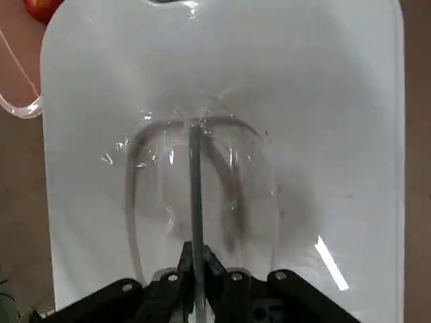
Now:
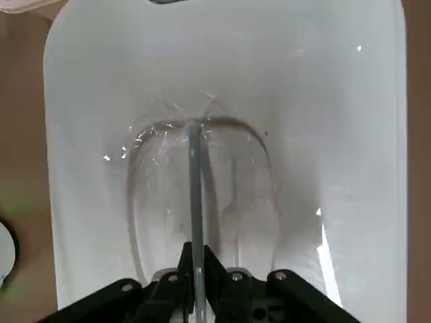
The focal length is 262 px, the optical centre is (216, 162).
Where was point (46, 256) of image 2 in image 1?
out of view
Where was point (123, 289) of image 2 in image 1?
on the gripper
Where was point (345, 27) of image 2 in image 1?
out of view
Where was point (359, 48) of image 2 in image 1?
out of view
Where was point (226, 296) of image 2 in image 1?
on the gripper
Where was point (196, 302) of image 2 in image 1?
moved
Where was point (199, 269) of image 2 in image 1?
moved
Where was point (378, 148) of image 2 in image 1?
out of view
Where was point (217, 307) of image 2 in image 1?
on the gripper
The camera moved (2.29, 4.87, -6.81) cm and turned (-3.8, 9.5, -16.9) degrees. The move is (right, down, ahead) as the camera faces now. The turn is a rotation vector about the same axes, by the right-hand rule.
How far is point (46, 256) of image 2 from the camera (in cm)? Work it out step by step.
Same point in image 1: out of view, so can't triangulate
Depth by eye ≈ 54.5 cm
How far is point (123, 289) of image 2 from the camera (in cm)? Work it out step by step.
Same point in image 1: it moves with the camera, so can't triangulate
Depth by eye ≈ 10.0 cm
